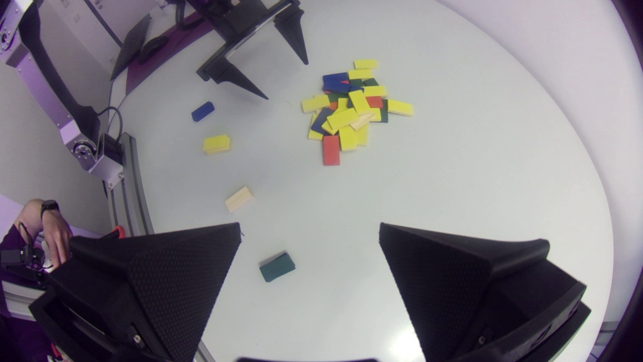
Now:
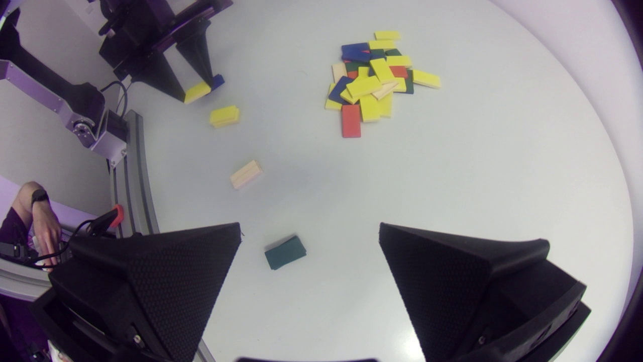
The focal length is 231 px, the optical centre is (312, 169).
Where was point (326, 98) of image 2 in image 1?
[309, 129]
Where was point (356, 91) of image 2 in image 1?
[336, 123]
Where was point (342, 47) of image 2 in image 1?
[324, 77]
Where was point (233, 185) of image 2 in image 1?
[228, 209]
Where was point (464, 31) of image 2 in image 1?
[439, 56]
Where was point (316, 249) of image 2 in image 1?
[305, 263]
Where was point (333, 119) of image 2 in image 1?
[315, 148]
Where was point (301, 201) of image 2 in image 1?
[289, 223]
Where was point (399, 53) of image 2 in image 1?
[376, 83]
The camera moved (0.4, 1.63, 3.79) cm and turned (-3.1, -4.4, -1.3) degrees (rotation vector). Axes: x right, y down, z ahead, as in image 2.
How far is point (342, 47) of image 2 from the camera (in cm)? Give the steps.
In image 1: (324, 77)
Lens distortion: too large to triangulate
Estimated depth: about 32.2 cm
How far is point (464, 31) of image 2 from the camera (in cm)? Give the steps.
In image 1: (439, 56)
Lens distortion: too large to triangulate
Estimated depth: about 30.4 cm
